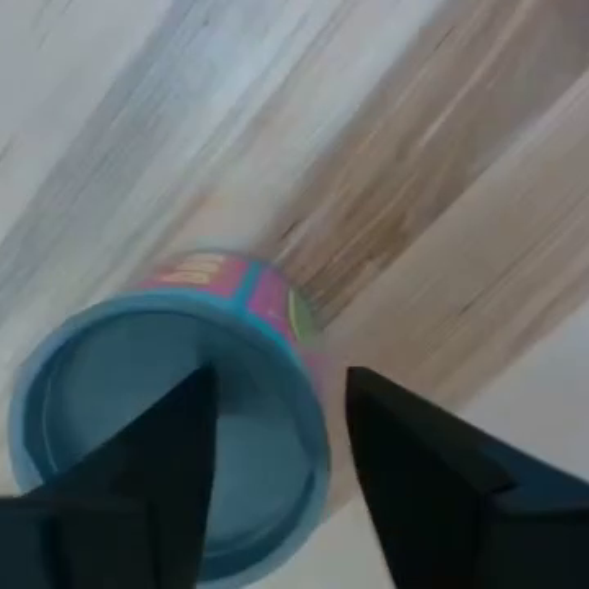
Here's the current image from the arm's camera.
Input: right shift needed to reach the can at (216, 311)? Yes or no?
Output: No.
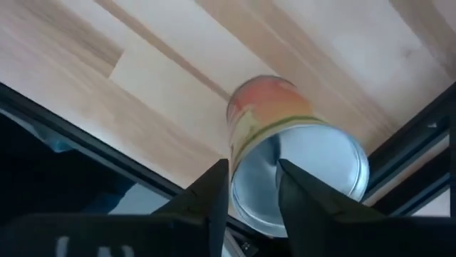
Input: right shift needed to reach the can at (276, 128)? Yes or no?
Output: Yes.
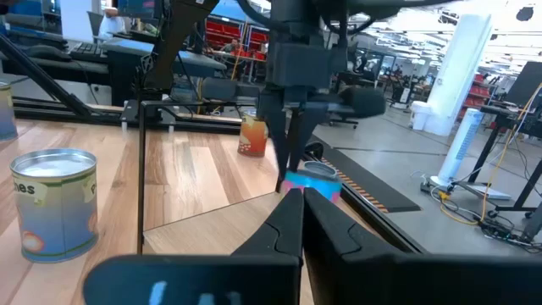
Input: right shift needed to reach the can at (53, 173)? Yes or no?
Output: No.
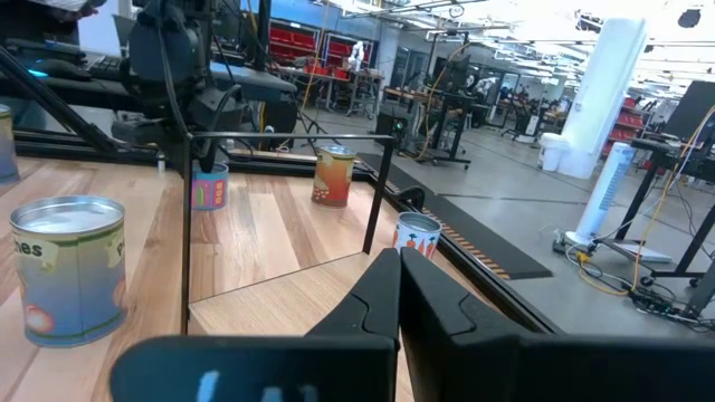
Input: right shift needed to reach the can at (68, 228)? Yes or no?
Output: No.
